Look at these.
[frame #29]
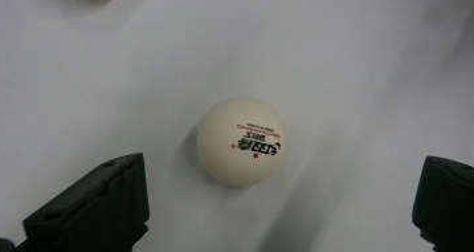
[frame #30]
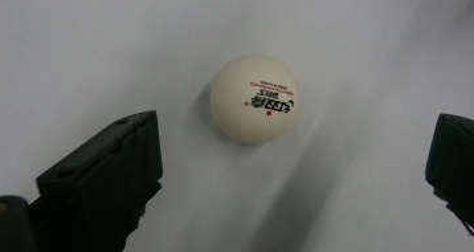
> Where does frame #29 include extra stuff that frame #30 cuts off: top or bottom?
top
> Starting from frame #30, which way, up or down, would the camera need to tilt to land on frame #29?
up
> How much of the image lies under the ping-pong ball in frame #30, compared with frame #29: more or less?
more
